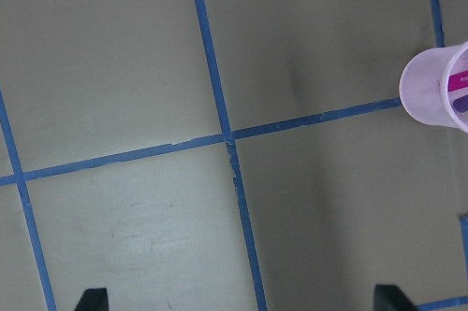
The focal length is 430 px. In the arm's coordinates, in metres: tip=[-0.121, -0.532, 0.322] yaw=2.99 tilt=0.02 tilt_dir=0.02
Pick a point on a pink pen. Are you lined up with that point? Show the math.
Pink pen: pixel (457, 79)
Where the gripper would land: (222, 159)
Gap right in the picture ≈ 0.226 m
Gap up in the picture ≈ 0.083 m
Picture right, in the arm's axes = (cos(yaw), sin(yaw)) = (cos(2.99), sin(2.99)) = (-0.989, 0.151)
Picture up, in the arm's axes = (-sin(yaw), cos(yaw)) = (-0.151, -0.989)
Move = gap right × picture right + gap up × picture up = 0.226 × (-0.989, 0.151) + 0.083 × (-0.151, -0.989) = (-0.236, -0.048) m
New position = tip + move = (-0.121, -0.532) + (-0.236, -0.048) = (-0.357, -0.580) m
Length of the move = √((-0.236)² + (-0.048)²) = 0.241 m
Lined up (within 0.02 m)? 0.241 ≥ 0.02, so no
